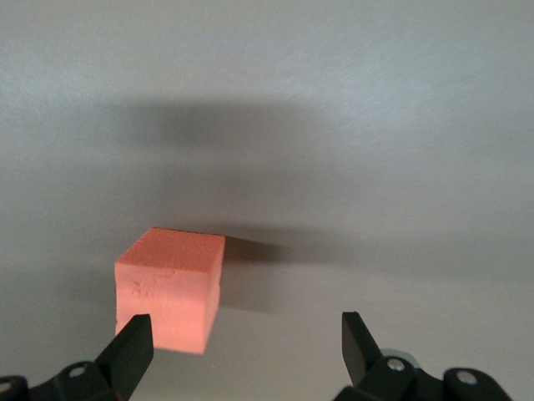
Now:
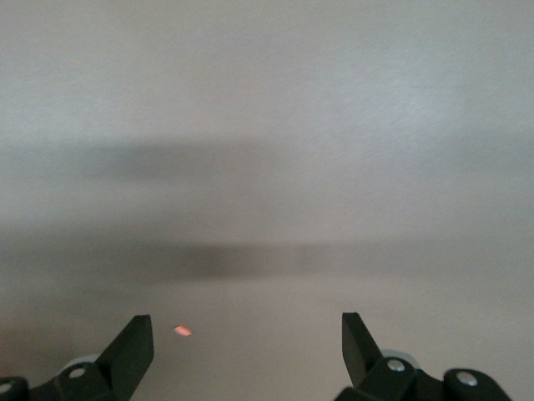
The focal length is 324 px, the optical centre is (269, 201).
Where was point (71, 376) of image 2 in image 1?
on the gripper
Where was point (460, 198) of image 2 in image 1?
[166, 215]
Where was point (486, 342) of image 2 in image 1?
[215, 355]
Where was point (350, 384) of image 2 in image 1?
on the gripper
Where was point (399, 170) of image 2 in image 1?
[102, 185]
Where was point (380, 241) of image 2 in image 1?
[96, 251]
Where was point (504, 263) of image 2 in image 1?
[220, 282]
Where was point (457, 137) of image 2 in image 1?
[153, 155]
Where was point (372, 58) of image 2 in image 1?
[56, 71]
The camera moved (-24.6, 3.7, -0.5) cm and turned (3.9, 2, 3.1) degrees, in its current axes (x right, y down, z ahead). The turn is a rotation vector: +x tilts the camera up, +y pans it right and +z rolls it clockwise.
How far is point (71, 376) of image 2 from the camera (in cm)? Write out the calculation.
Match in image 1: it moves with the camera, so can't triangulate
Estimated depth ≈ 10.1 cm
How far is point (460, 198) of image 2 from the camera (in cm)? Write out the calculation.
Match in image 1: (166, 215)
Lens distortion: small
Corrected for the turn = (166, 215) rotated by (-3.9, -2, -3.1) degrees = (154, 243)
Parallax in x = 154 - 460 = -306 px
Pixels from centre = 154 - 269 = -115 px
Depth = (focal length · move right - pixels from centre · move ahead) / parallax = (324 · (-24.6) - (-115) · (-0.5)) / (-306) = (-7970.4 - 57.5) / (-306) = -8027.9 / (-306) = 26.2 cm
